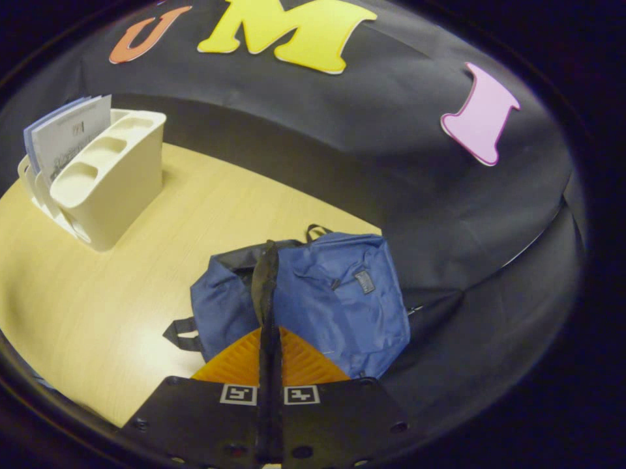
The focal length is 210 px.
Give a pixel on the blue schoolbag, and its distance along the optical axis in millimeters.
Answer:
[338,293], 350 millimeters

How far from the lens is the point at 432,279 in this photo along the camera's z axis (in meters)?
0.55

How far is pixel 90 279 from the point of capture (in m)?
0.21

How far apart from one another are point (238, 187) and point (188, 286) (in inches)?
11.54

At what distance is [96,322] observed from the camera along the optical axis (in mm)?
173

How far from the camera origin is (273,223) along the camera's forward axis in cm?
45.1

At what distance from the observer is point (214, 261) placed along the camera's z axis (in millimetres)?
311

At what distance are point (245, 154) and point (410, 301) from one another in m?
0.70

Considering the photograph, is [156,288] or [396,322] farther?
[396,322]

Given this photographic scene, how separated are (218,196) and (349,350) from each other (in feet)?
1.42

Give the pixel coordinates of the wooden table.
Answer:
[70,293]

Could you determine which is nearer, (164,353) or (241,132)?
(164,353)

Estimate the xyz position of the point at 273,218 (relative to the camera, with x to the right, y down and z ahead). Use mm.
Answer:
(-84, -41, 459)

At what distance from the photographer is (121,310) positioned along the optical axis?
0.698 feet

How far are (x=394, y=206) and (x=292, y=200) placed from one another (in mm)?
256

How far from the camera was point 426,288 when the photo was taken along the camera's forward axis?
22.38 inches

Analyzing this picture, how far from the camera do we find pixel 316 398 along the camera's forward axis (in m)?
0.06

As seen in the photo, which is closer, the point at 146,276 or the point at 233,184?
the point at 146,276

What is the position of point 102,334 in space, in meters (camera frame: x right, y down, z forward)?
(-0.318, 0.173, 0.169)
